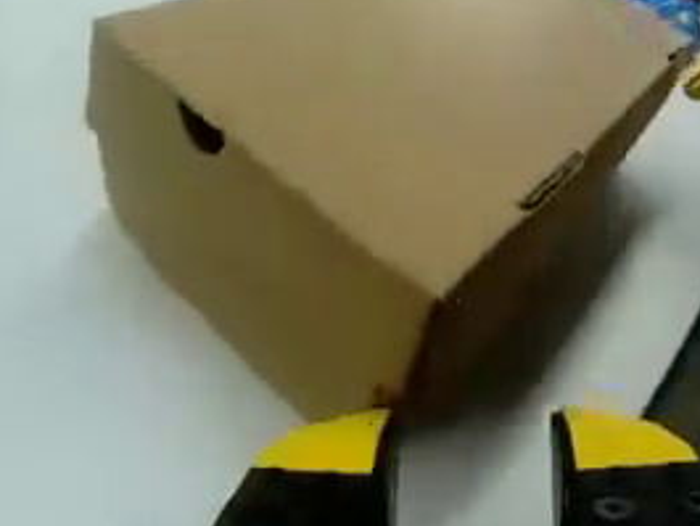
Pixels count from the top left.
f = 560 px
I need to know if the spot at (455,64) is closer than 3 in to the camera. Nope.
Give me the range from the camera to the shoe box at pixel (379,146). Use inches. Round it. Looks like 6 in.
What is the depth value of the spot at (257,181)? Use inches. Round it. Estimated at 5 in.
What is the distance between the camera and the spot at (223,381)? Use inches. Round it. I'd say 8 in.
